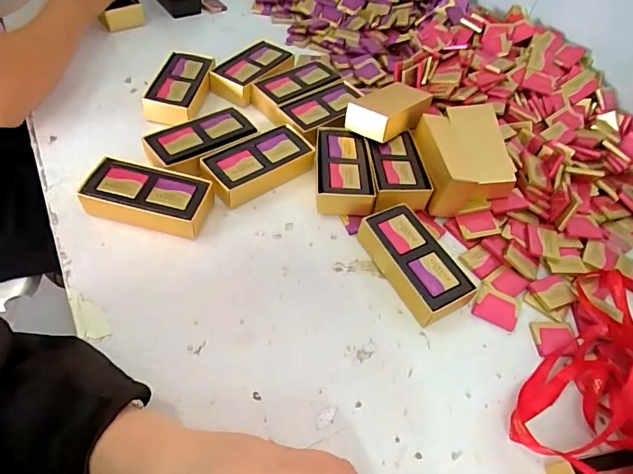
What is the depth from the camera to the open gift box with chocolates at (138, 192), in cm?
42.5
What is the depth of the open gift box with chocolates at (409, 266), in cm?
41.0
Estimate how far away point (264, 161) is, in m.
0.45
